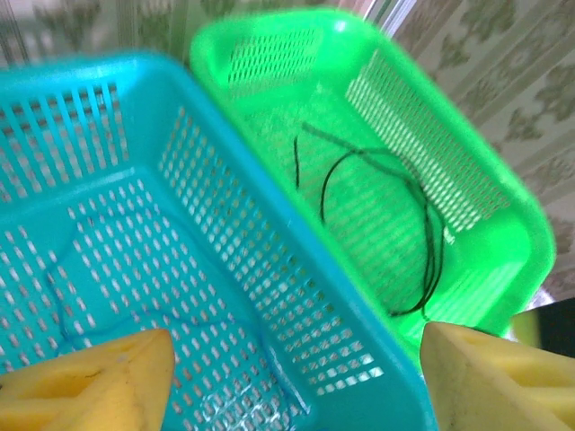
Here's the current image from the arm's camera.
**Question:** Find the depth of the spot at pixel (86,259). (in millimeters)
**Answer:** The camera sees the spot at pixel (86,259) at a depth of 283 mm.

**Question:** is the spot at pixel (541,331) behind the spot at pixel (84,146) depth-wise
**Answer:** No

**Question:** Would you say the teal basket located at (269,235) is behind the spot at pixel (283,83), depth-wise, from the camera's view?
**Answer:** No

